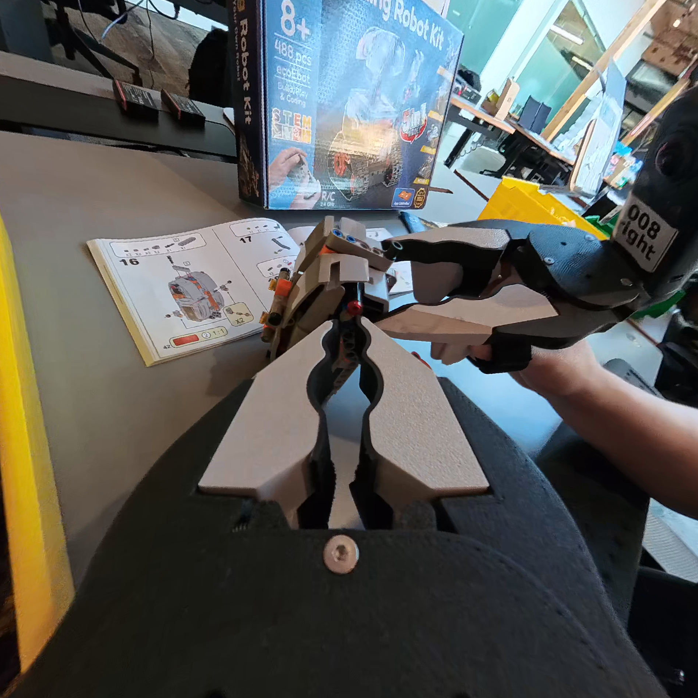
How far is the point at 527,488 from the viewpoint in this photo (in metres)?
0.063

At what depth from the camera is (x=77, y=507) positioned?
5.70 inches

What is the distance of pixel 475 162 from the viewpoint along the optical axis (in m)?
3.801

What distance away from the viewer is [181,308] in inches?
9.10

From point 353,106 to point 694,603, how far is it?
0.576 metres

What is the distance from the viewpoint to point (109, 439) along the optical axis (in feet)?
0.544

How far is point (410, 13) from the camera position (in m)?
0.334

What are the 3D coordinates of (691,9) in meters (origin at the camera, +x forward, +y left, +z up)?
(4.516, -5.295, 5.221)

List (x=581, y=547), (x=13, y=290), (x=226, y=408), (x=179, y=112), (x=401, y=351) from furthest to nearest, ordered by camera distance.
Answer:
(x=179, y=112), (x=13, y=290), (x=401, y=351), (x=226, y=408), (x=581, y=547)

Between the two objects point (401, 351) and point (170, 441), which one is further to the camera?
point (170, 441)

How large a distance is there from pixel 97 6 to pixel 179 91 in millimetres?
658

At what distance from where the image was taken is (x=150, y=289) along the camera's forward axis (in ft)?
0.754

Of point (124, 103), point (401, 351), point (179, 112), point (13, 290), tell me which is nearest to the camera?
point (401, 351)

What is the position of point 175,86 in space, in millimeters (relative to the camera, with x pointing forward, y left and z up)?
(2078, 1213, 1843)

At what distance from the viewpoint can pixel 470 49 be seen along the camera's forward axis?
4406 millimetres

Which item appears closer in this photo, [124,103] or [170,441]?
[170,441]

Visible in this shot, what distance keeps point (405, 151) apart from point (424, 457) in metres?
0.474

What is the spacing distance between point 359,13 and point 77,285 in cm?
36.6

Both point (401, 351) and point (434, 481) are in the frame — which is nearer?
point (434, 481)

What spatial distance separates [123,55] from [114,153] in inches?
109.57

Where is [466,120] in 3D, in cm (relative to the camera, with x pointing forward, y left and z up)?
(242.2, -97.1, 187.6)

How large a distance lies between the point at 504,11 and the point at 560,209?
19.954 feet

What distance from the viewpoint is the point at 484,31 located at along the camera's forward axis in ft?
14.195
